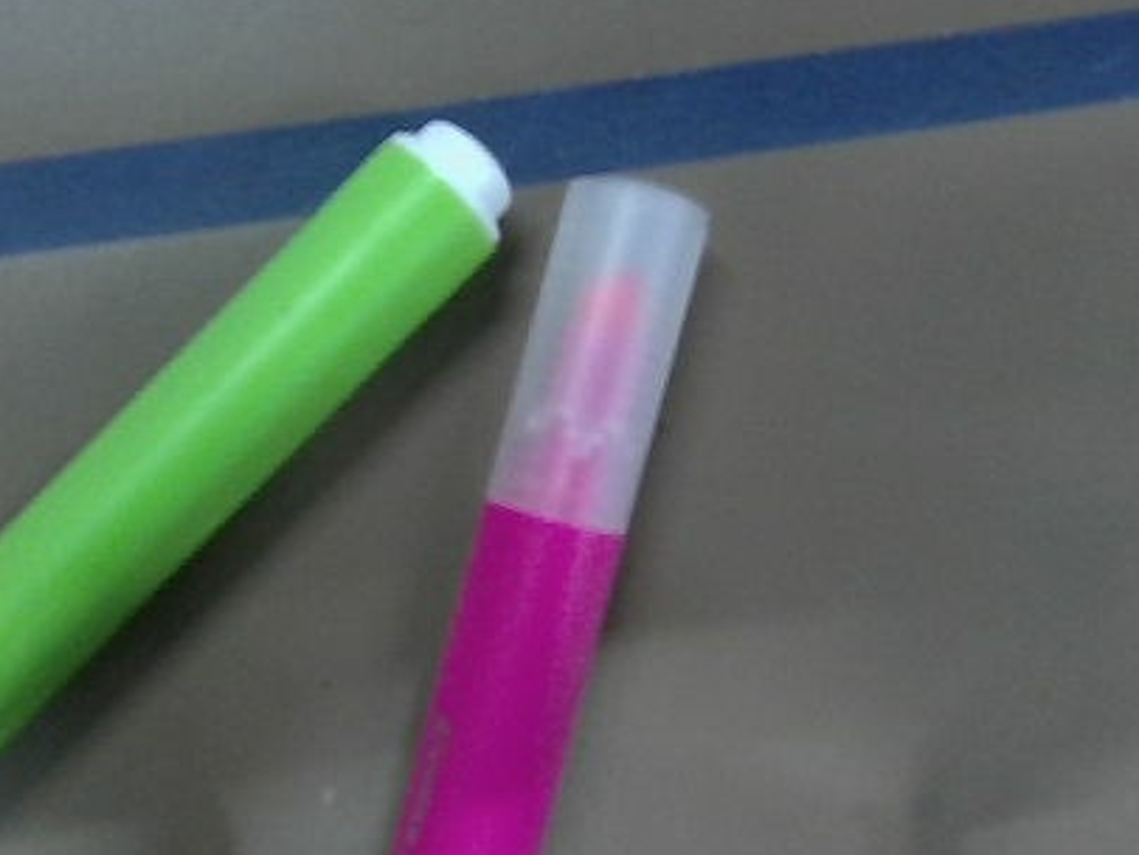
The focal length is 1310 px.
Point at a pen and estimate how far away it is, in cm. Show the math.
Pixel: (575, 440)
Opposite edges: (447, 646), (583, 682)
Apparent span = √((583 - 447)² + (682 - 646)²) = 141 px
Real span ≈ 1.5 cm
Depth = focal length × real span / apparent span = 1310 × 1.5 / 141 = 13.9 cm
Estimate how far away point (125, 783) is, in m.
0.145
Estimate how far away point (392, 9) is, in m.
0.144
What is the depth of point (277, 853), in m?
0.146
